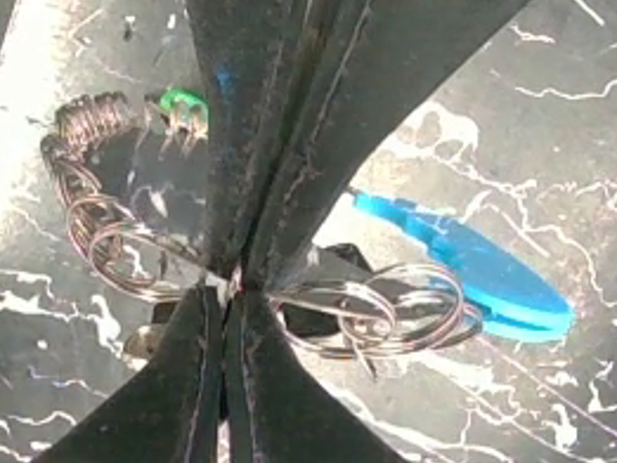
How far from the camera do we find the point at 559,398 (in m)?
0.428

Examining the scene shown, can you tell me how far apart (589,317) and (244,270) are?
0.312 meters

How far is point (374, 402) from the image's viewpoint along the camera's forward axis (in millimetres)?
422

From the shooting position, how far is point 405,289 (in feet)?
0.555

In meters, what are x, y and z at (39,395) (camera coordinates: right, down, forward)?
(-0.121, 0.073, 0.410)

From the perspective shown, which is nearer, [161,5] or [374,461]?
[374,461]

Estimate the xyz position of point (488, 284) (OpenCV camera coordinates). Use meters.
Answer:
(0.036, 0.011, 0.194)

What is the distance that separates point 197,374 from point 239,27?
39 millimetres

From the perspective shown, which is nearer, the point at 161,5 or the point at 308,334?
the point at 308,334

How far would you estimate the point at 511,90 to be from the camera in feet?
1.308

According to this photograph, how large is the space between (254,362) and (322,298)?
1.94 inches

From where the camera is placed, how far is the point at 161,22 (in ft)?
1.251

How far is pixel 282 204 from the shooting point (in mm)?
127

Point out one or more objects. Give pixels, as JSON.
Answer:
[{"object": "keyring", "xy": [391, 310]}, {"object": "blue clip", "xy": [462, 270]}]

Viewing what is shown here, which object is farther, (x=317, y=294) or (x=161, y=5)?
(x=161, y=5)

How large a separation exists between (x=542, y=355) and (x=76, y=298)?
0.208 meters

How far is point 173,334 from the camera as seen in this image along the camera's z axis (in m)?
0.120

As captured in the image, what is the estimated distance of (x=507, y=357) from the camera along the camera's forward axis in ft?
1.386
